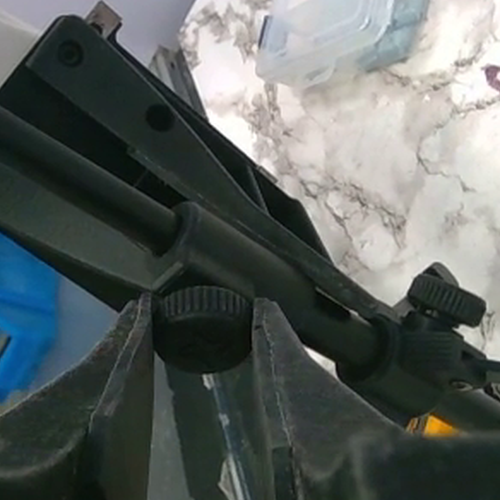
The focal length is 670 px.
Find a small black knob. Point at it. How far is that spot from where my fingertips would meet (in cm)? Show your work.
Where the fingertips would meet: pixel (211, 314), depth ≈ 14.9 cm
Small black knob: pixel (204, 322), depth ≈ 13.7 cm
Ahead = object depth − fingertip depth = 13.7 − 14.9 = -1.2 cm
Right of the fingertips ≈ -0.1 cm
Down from the fingertips ≈ 0.0 cm
Distance = √(ahead² + right² + down²) = √((-1.2)² + (-0.1)² + 0.0²) = 1.2 cm
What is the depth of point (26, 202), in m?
0.192
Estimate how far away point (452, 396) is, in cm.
18.8
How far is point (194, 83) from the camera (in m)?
0.745
